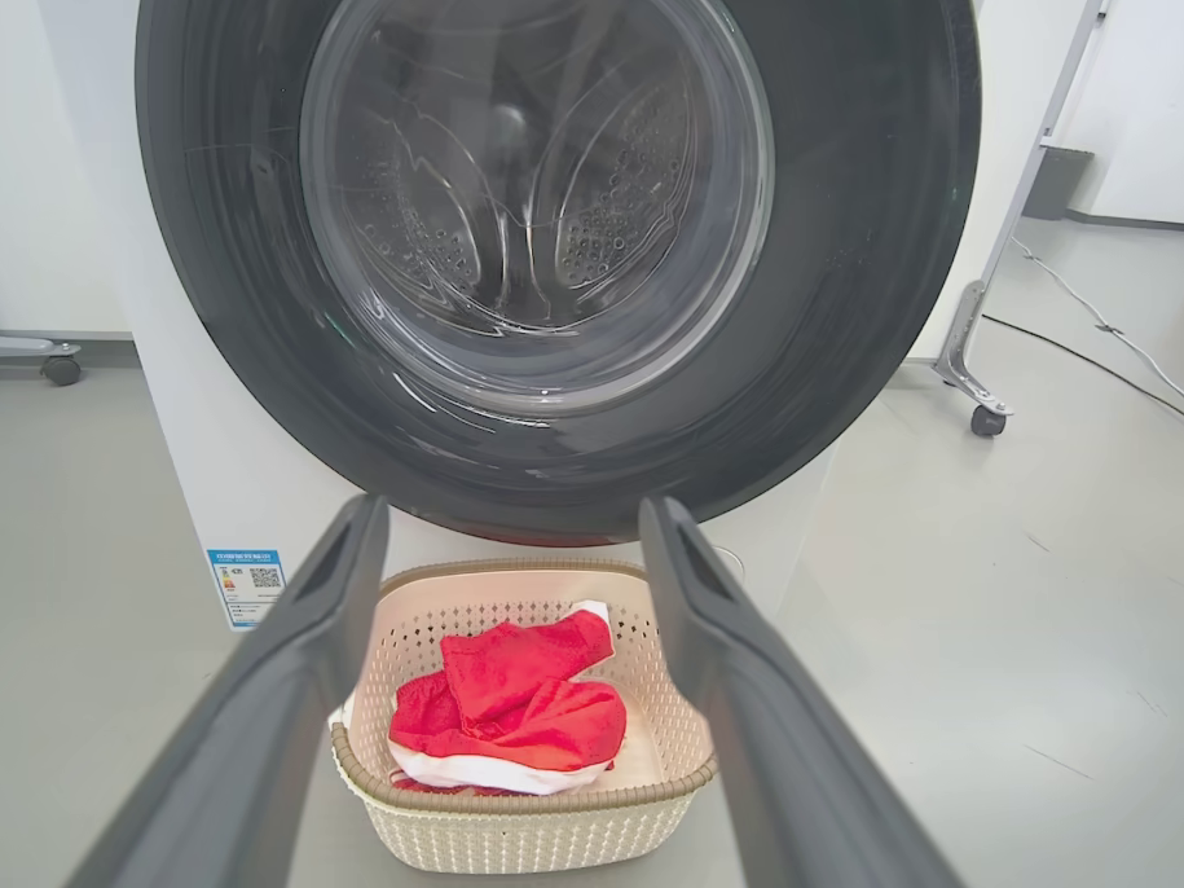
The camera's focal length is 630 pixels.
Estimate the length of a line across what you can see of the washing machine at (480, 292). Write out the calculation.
Actual size: about 52.5 cm
Edges: (120, 292), (937, 292)
Apparent size = 937 - 120 = 817 px
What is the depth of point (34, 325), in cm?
114.8
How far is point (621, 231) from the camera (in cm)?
47.0
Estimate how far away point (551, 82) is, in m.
0.42
